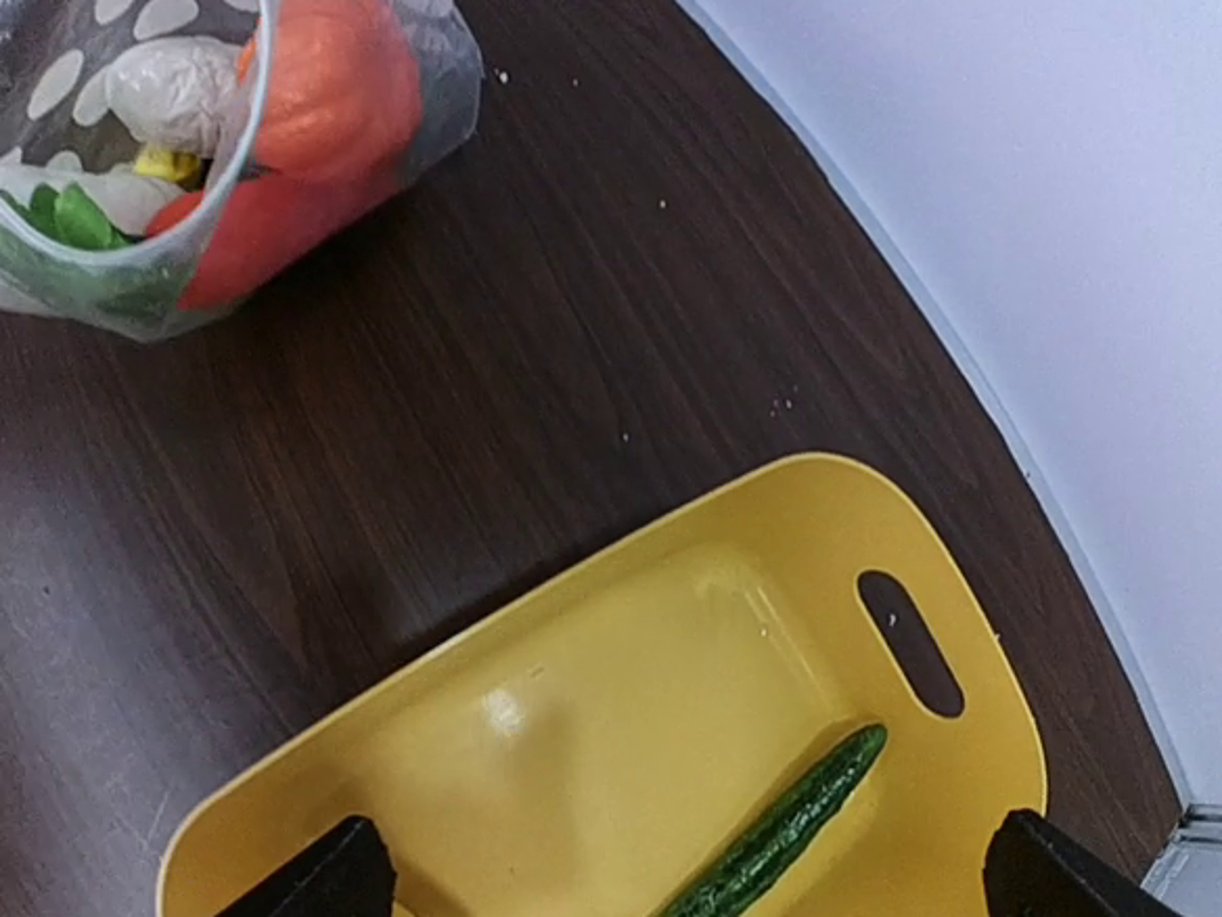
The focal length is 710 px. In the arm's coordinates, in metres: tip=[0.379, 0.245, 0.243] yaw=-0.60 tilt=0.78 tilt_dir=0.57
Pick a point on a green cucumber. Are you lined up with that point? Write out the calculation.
Green cucumber: at (756, 861)
Spot straight below the gripper: (508, 753)
Error right in the picture: about 0.111 m
Error up in the picture: about -0.054 m
Picture right, in the arm's axes = (cos(yaw), sin(yaw)) = (cos(-0.60), sin(-0.60)) = (0.825, -0.565)
Picture up, in the arm's axes = (-sin(yaw), cos(yaw)) = (0.565, 0.825)
Move = error right * picture right + error up * picture up = 0.111 * (0.825, -0.565) + (-0.054) * (0.565, 0.825) = (0.061, -0.107) m
Goal = tip + move = (0.379, 0.245) + (0.061, -0.107) = (0.440, 0.138) m
Distance to move = sqrt(0.061^2 + (-0.107)^2) = 0.123 m
Lined up (within 0.02 m)? 0.123 >= 0.02, so no
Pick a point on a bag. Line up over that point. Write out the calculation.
Bag: at (193, 137)
Spot straight below the gripper: (508, 753)
Error right in the picture: about -0.160 m
Error up in the picture: about 0.224 m
Picture right, in the arm's axes = (cos(yaw), sin(yaw)) = (cos(-0.60), sin(-0.60)) = (0.825, -0.565)
Picture up, in the arm's axes = (-sin(yaw), cos(yaw)) = (0.565, 0.825)
Move = error right * picture right + error up * picture up = -0.160 * (0.825, -0.565) + 0.224 * (0.565, 0.825) = (-0.005, 0.275) m
Goal = tip + move = (0.379, 0.245) + (-0.005, 0.275) = (0.374, 0.520) m
Distance to move = sqrt((-0.005)^2 + 0.275^2) = 0.275 m
Lined up before the move (within 0.02 m)? 0.275 >= 0.02, so no
